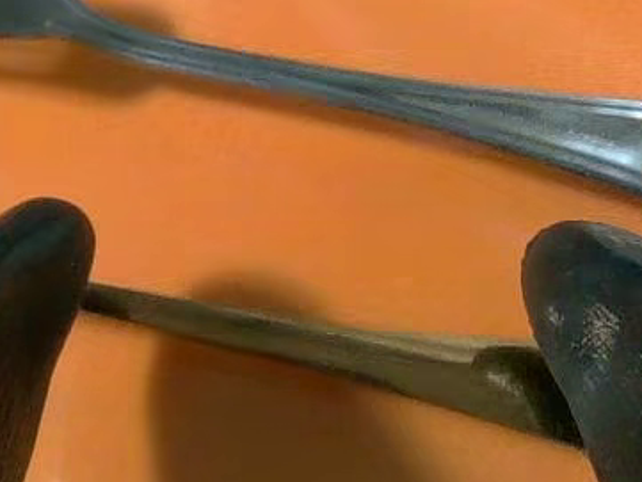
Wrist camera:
Operator: Along the optical axis, what's the offset from the spot at pixel (431, 397) to the spot at pixel (8, 68) (inches)?
Robot: about 1.2 in
Operator: Along the optical axis, what's the offset from the spot at pixel (175, 392) to the fork at (278, 79) (inches)?
Robot: about 0.9 in
Operator: Find the depth of the spot at pixel (312, 200). Give it in inches.
Robot: about 5.1 in
